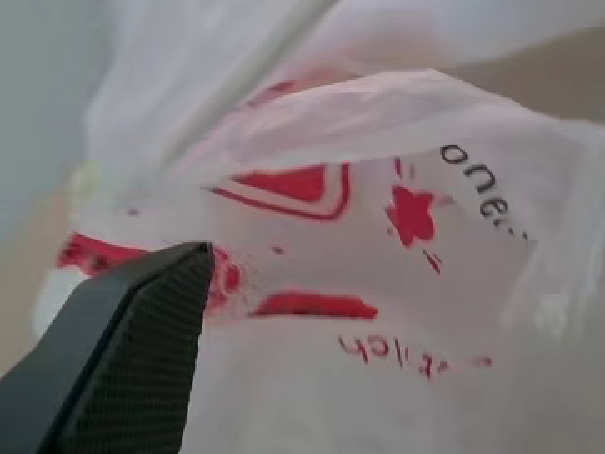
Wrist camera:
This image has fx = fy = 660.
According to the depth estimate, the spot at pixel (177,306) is 0.09m from the camera.
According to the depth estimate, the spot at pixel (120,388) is 0.07m from the camera.
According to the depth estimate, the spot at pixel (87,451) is 0.06m from the camera.
